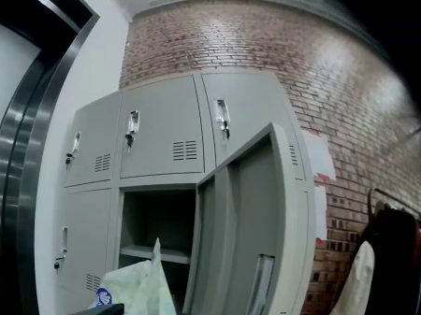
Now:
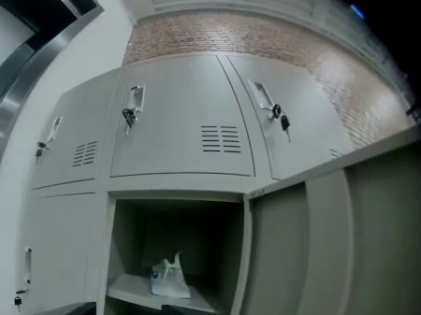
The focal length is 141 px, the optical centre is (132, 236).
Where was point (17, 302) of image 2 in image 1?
[56, 266]
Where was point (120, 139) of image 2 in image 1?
[125, 153]
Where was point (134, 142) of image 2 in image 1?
[133, 155]
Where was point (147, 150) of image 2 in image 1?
[141, 160]
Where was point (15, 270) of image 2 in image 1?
[52, 245]
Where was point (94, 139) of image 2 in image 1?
[108, 153]
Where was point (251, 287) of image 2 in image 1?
[202, 237]
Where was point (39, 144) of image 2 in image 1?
[67, 154]
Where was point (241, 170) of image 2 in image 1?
[196, 169]
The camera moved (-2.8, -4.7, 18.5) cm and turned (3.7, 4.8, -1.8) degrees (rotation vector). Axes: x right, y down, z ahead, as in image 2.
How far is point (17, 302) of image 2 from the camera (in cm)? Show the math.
Match in image 1: (56, 266)
Lens distortion: too large to triangulate
Depth by eye: about 33.3 cm
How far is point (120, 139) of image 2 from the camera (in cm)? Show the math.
Match in image 1: (125, 153)
Lens distortion: too large to triangulate
Depth by eye: about 27.0 cm
